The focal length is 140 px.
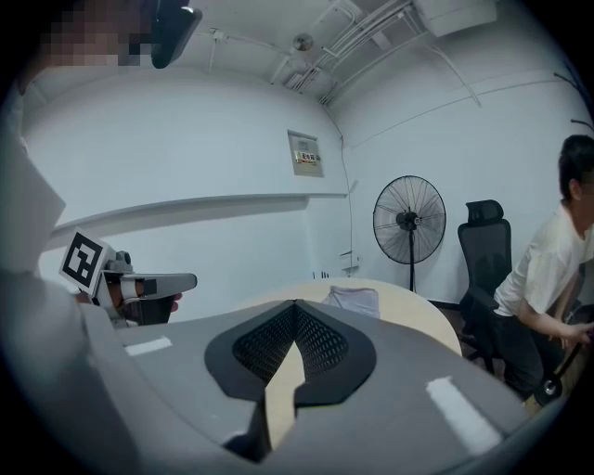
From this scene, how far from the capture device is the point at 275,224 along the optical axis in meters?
1.369

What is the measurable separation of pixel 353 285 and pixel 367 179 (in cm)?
143.2

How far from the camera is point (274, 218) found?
4.479 feet

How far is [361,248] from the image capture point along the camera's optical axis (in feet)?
6.048

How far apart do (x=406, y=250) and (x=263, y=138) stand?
171.7cm

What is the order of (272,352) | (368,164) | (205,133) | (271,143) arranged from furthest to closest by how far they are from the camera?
(368,164) → (271,143) → (205,133) → (272,352)

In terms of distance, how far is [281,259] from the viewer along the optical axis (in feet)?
4.542

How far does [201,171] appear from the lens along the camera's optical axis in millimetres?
897

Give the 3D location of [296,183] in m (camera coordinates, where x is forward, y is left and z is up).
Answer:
(1.358, 0.020, 0.488)

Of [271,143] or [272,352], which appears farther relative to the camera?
[271,143]

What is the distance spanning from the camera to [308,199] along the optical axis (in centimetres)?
152.4

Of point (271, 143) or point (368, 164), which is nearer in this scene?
point (271, 143)

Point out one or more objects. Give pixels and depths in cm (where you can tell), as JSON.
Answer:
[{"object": "standing fan", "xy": [410, 222], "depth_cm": 100.9}, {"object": "black office chair", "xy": [486, 250]}, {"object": "pants", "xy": [353, 300], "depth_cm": 57.5}]

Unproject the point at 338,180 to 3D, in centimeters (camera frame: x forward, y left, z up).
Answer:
(170.7, -51.3, 66.4)

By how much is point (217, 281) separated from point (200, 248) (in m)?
0.308

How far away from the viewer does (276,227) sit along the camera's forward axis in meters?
1.370

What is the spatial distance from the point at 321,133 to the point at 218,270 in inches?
78.37

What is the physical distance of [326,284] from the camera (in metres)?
0.850
